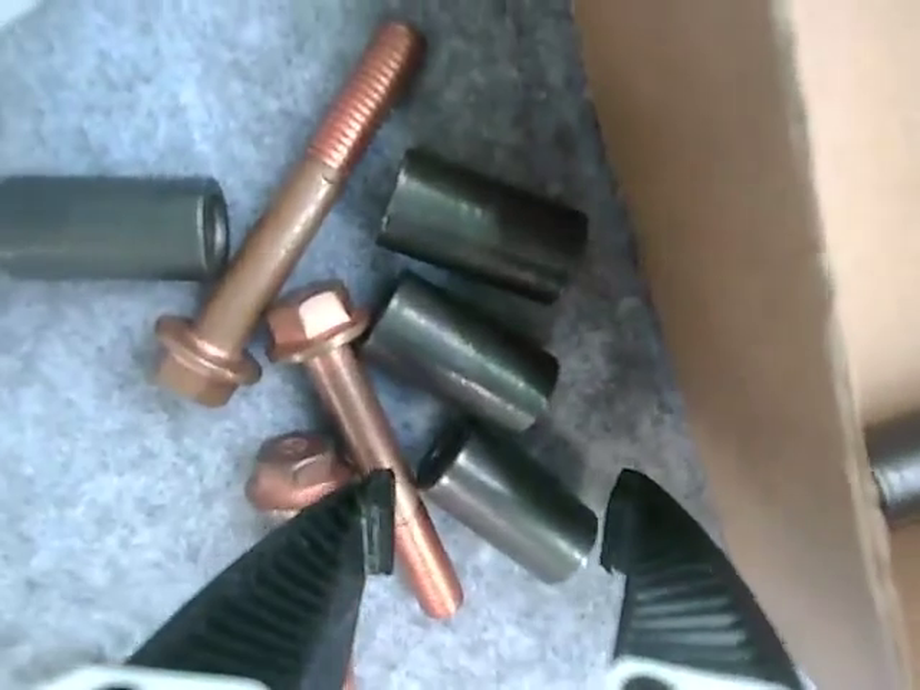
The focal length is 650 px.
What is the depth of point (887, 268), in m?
0.13
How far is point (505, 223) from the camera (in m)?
0.12
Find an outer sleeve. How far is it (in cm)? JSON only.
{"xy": [482, 222], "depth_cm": 11.6}
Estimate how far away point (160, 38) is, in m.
0.11
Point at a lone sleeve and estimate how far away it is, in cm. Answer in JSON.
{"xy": [117, 224], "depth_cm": 11.0}
